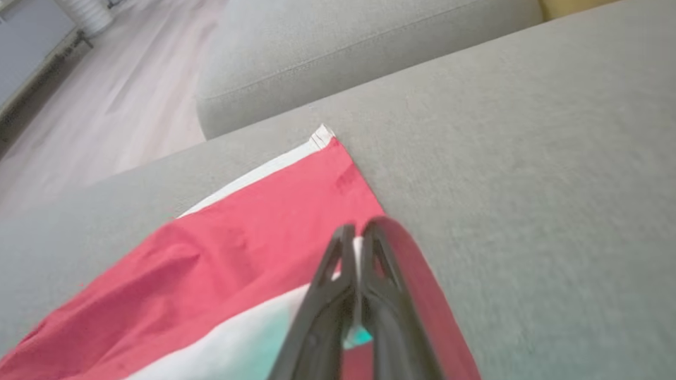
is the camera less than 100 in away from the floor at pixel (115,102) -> Yes
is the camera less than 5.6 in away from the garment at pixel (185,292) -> No
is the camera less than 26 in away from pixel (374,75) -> Yes
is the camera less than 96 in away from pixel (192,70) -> Yes
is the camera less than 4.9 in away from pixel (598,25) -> No
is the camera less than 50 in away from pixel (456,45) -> Yes
